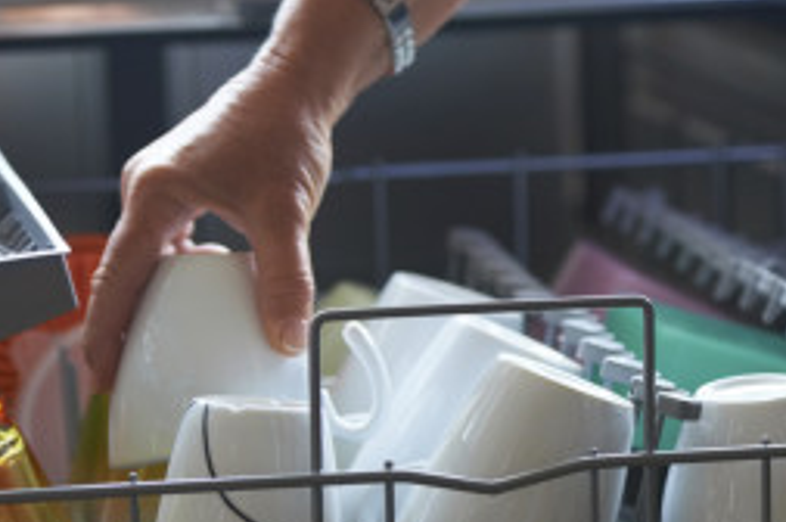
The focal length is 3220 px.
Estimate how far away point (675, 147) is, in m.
2.005
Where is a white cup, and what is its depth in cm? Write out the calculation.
Position in the image: (206, 355)
Opposite edges: (116, 383), (361, 334)
Size in pixels = √((361 - 116)² + (383 - 334)²) = 250 px
Actual size ≈ 11.0 cm
Distance = focal length × actual size / size in pixels = 3220 × 11.0 / 250 = 141.7 cm
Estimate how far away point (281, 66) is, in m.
1.483
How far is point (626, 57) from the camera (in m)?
1.951
